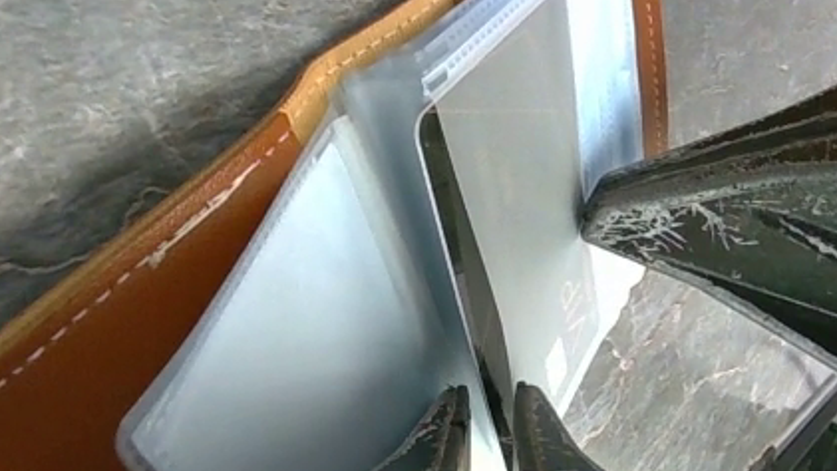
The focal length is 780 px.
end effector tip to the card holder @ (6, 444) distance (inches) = 3.2
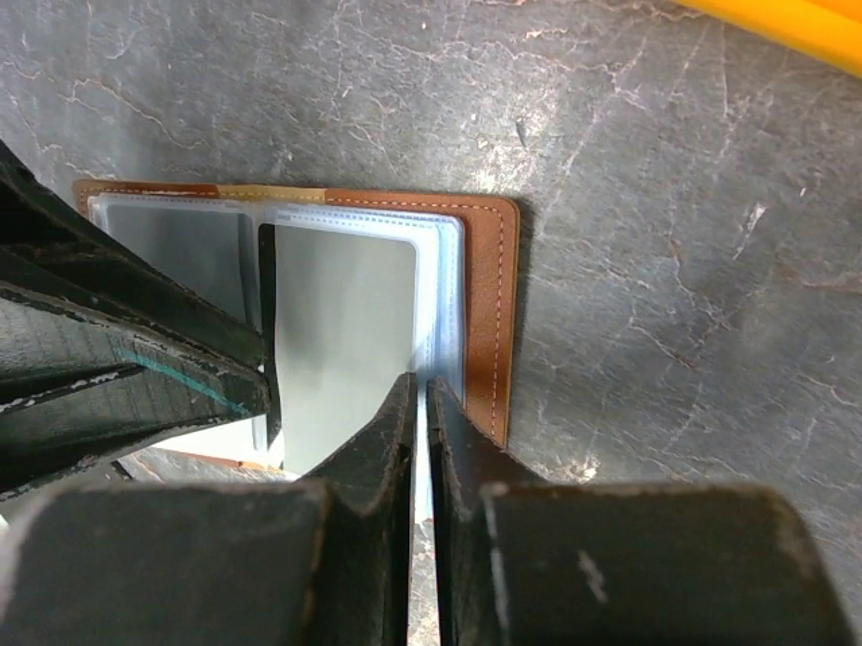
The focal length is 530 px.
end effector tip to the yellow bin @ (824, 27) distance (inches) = 4.4
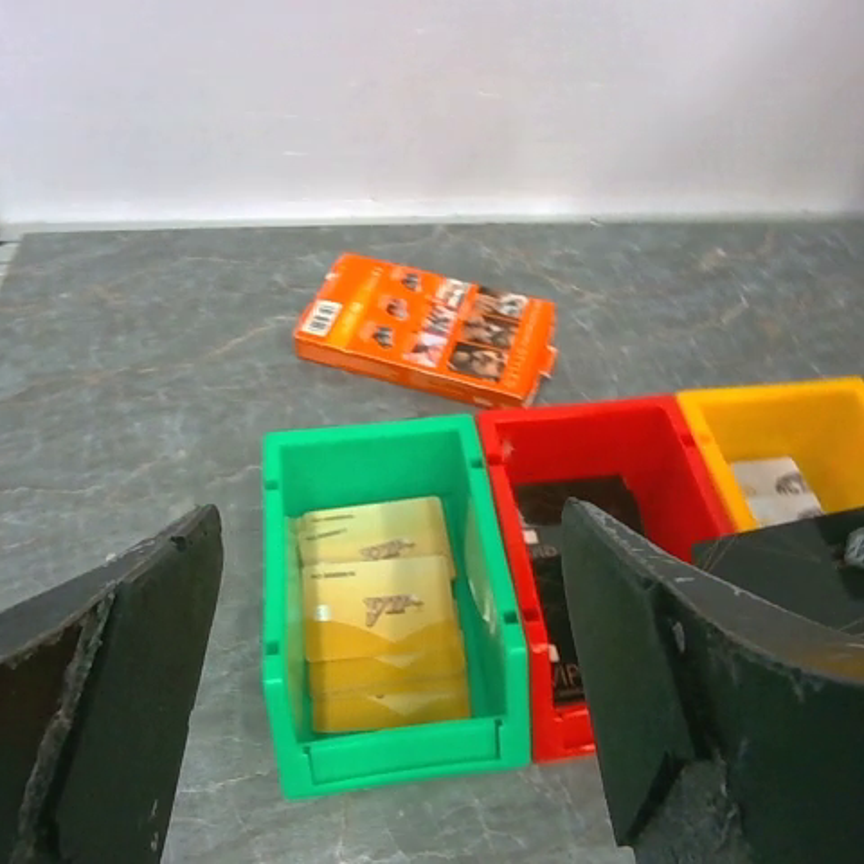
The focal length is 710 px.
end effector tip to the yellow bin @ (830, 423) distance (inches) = 15.5
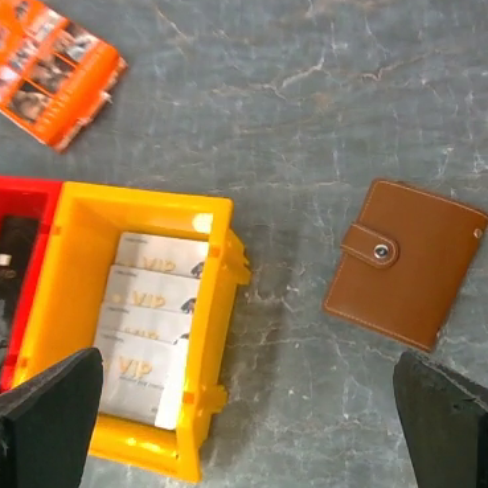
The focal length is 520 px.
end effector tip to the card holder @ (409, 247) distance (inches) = 9.2
